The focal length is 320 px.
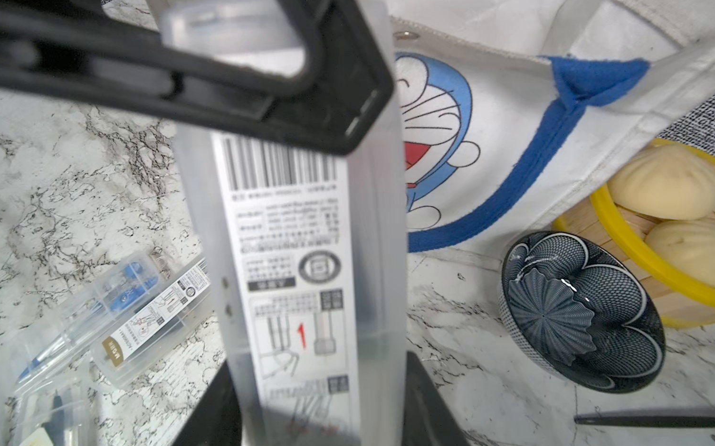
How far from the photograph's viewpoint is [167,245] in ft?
0.981

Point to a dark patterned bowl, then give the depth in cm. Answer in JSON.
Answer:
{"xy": [583, 310], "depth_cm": 31.4}

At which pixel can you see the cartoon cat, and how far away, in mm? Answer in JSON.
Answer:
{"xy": [436, 126], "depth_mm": 210}

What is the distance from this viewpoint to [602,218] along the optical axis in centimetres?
31.9

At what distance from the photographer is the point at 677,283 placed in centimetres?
29.6

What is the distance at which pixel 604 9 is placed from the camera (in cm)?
22.4

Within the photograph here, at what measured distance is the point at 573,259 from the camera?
0.312 metres

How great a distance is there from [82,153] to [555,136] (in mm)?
445

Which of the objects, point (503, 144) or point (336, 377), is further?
point (503, 144)

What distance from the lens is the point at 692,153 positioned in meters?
0.328

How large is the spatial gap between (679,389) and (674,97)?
260 mm

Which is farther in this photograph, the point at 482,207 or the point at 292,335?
the point at 482,207

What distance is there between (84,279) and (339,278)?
1.081ft

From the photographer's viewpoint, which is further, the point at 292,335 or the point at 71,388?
the point at 71,388

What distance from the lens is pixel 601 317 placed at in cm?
30.6

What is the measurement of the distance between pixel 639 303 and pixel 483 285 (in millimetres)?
109

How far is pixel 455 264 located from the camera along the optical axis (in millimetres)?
339

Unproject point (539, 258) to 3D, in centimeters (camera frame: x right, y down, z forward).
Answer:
(16.2, 2.8, 31.6)

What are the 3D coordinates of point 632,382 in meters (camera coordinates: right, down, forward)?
(0.187, 0.101, 0.258)
